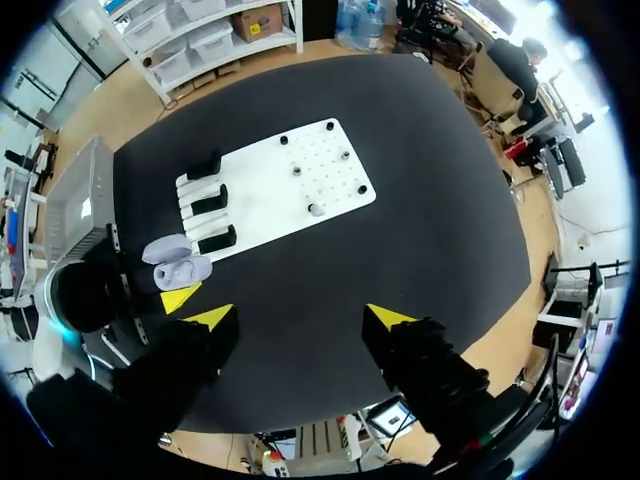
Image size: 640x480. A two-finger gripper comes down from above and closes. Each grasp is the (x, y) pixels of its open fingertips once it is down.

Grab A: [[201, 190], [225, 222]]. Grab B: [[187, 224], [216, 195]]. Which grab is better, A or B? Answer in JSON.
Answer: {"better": "A", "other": "finger_hits_object"}

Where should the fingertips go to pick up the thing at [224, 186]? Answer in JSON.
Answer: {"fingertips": [[211, 193], [218, 217]]}

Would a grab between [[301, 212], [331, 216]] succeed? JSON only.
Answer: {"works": true}

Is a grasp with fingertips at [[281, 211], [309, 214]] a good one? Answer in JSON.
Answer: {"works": false, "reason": "finger_hits_object"}

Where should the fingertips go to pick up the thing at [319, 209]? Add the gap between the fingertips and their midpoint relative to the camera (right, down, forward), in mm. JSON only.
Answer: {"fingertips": [[302, 210], [330, 217]], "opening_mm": 39, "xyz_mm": [12, -27, 294]}

